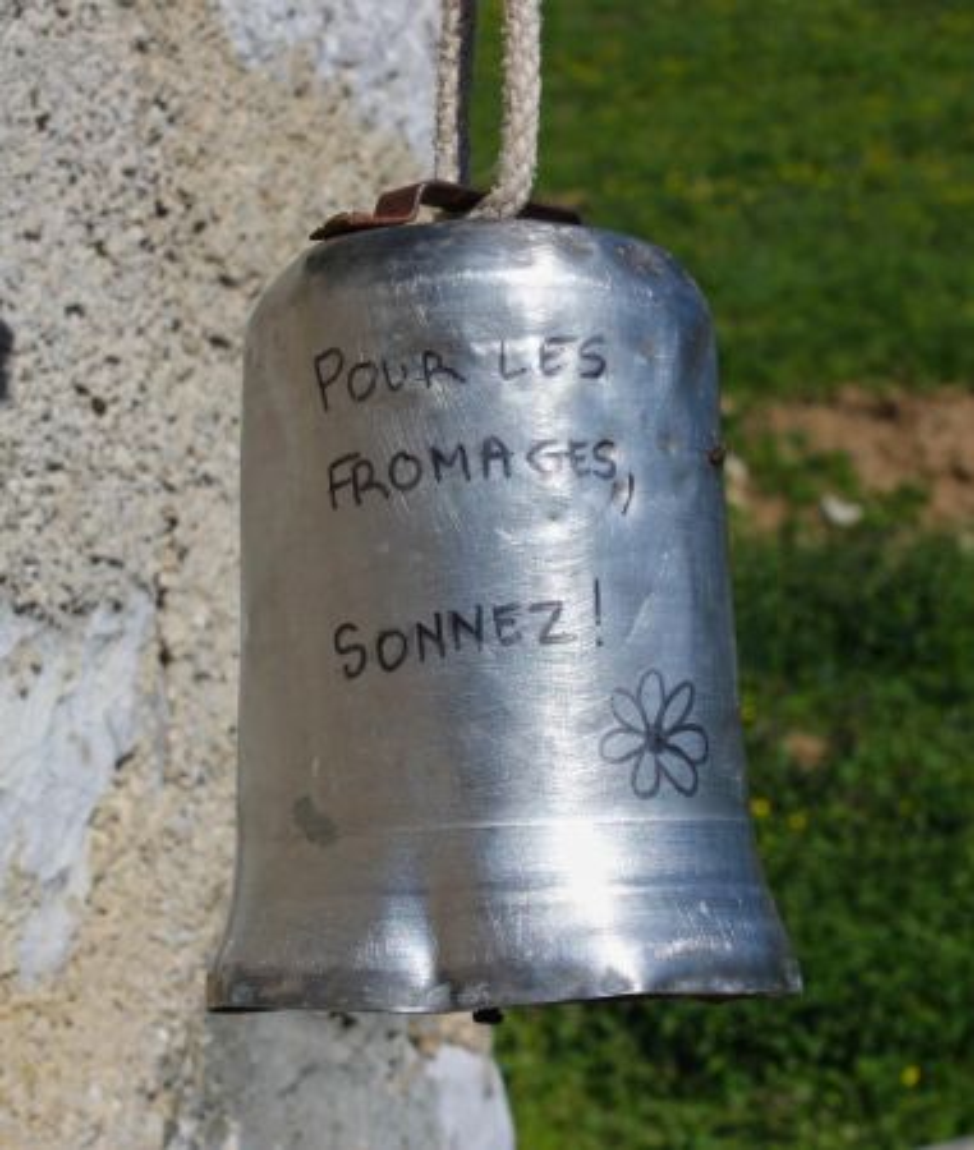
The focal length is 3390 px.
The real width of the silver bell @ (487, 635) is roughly 11.4 centimetres.
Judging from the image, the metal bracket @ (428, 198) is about 6.4 centimetres long.
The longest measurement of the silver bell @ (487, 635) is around 18.4 centimetres.
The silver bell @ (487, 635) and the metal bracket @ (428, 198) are 11.0 centimetres apart.
